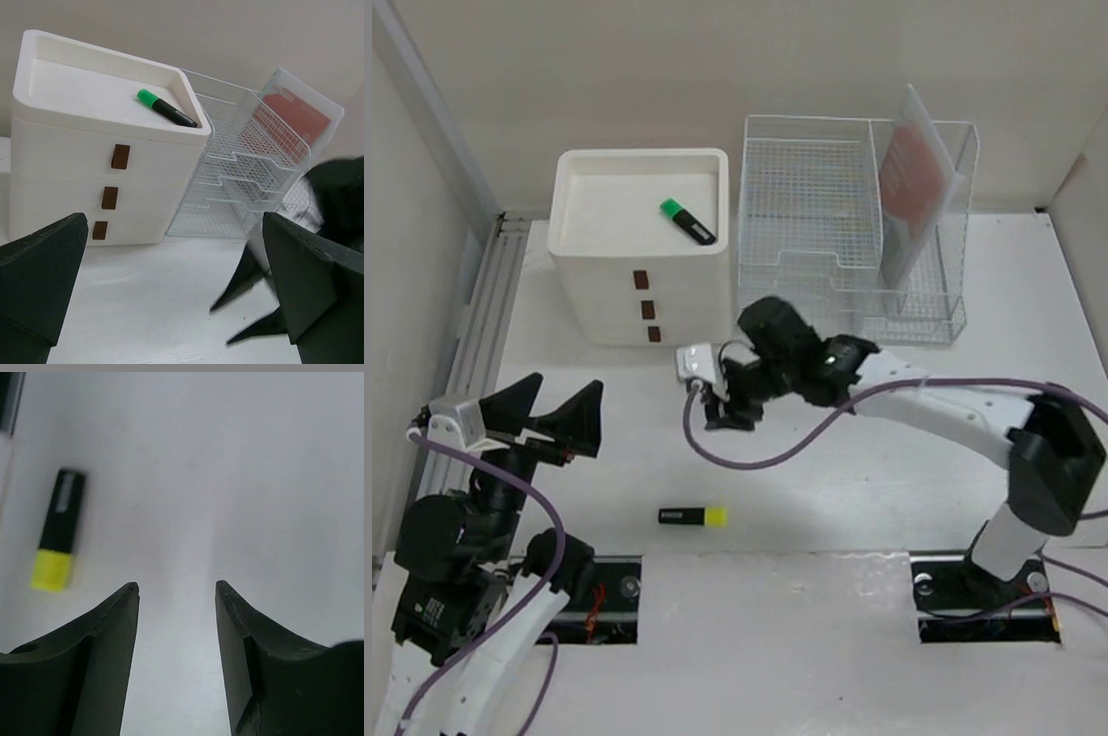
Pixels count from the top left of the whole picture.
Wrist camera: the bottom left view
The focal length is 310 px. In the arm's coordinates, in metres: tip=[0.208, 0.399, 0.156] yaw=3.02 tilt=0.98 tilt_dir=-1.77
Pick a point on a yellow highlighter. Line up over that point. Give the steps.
Yellow highlighter: at (57, 540)
Spot straight below the gripper: (164, 584)
Error right in the picture ~ -0.090 m
Error up in the picture ~ 0.037 m
Picture right, in the arm's axes = (cos(yaw), sin(yaw)) = (cos(3.02), sin(3.02)) = (-0.993, 0.121)
Picture up, in the arm's axes = (-sin(yaw), cos(yaw)) = (-0.121, -0.993)
Move = error right * picture right + error up * picture up = -0.090 * (-0.993, 0.121) + 0.037 * (-0.121, -0.993) = (0.085, -0.048) m
Target = tip + move = (0.208, 0.399) + (0.085, -0.048) = (0.293, 0.351) m
Length of the move = sqrt(0.085**2 + (-0.048)**2) = 0.098 m
Lined up already (within 0.02 m)? 0.098 >= 0.02, so no
